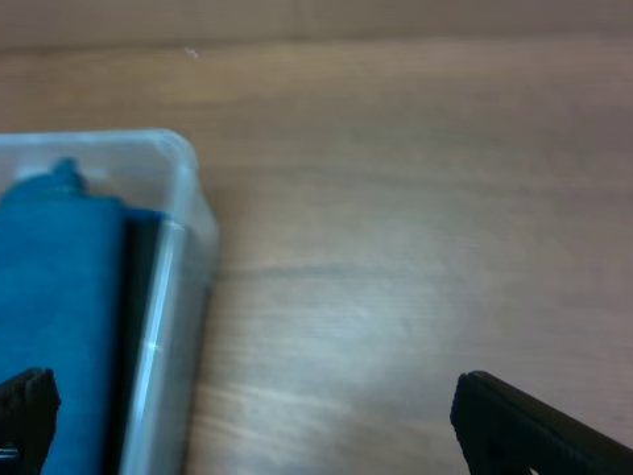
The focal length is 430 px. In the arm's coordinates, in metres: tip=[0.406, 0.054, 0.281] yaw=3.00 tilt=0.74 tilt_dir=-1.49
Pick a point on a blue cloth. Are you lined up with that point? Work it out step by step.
Blue cloth: at (4, 302)
Where the gripper would land, going straight down: (321, 373)
Offset right in the image ≈ -0.218 m
Offset up in the image ≈ 0.046 m
Image right, in the arm's axes = (cos(yaw), sin(yaw)) = (cos(3.00), sin(3.00)) = (-0.990, 0.141)
Image up, in the arm's axes = (-sin(yaw), cos(yaw)) = (-0.141, -0.990)
Move = offset right × image right + offset up × image up = -0.218 × (-0.990, 0.141) + 0.046 × (-0.141, -0.990) = (0.209, -0.076) m
New position = tip + move = (0.406, 0.054) + (0.209, -0.076) = (0.615, -0.022) m
Length of the move = √(0.209² + (-0.076)²) = 0.222 m
Lined up (within 0.02 m)? 0.222 ≥ 0.02, so no
